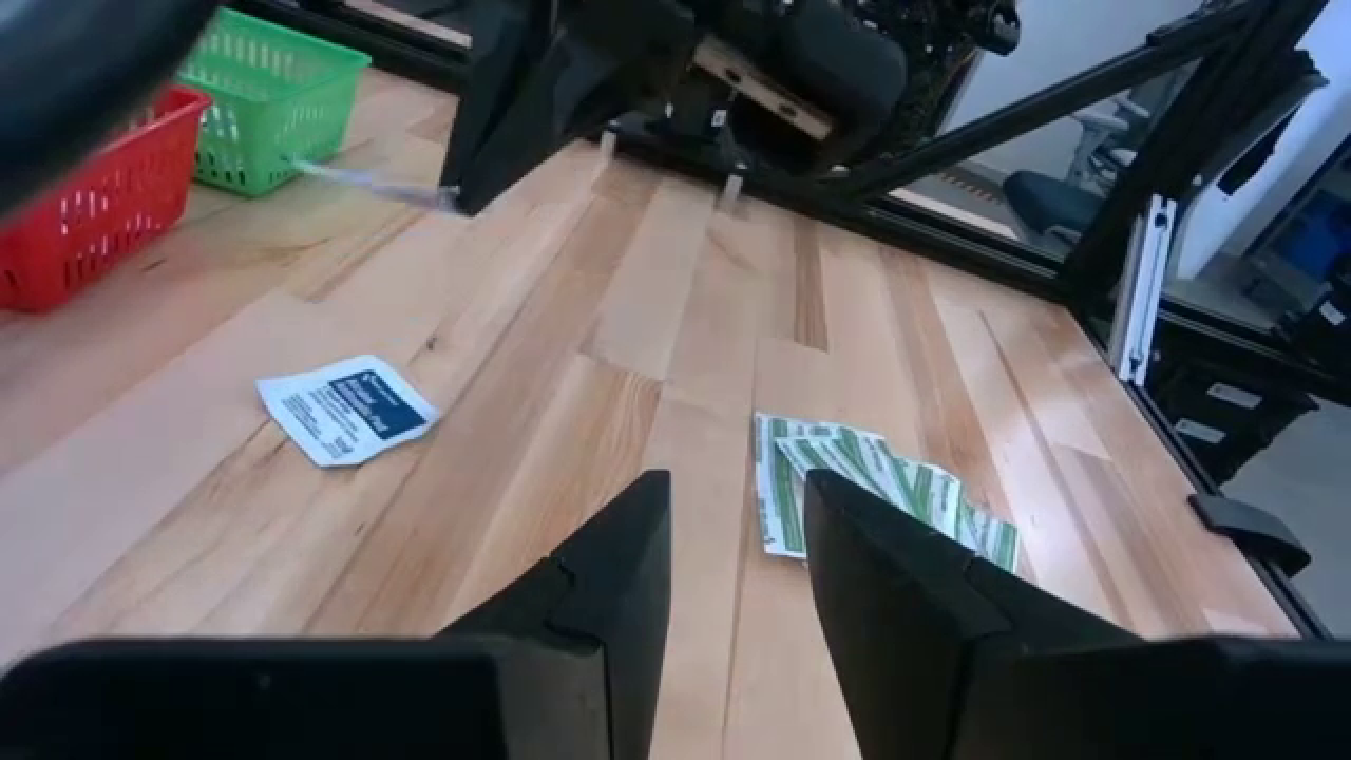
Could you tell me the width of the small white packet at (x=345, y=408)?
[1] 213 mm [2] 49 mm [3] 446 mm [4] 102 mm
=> [2] 49 mm
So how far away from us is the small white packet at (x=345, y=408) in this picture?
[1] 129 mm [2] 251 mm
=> [2] 251 mm
